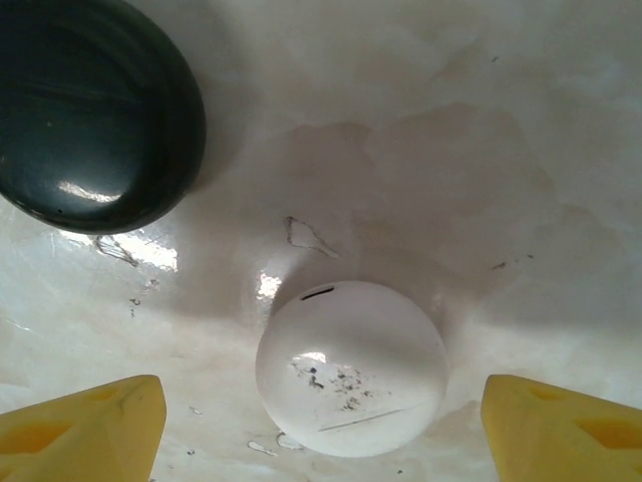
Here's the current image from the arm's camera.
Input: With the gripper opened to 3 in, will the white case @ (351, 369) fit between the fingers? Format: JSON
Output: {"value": true}
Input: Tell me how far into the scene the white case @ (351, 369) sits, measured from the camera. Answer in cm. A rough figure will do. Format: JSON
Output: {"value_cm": 9}
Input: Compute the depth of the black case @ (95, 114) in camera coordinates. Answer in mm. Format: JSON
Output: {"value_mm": 73}
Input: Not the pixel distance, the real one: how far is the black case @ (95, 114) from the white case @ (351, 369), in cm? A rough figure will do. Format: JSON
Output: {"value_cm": 8}
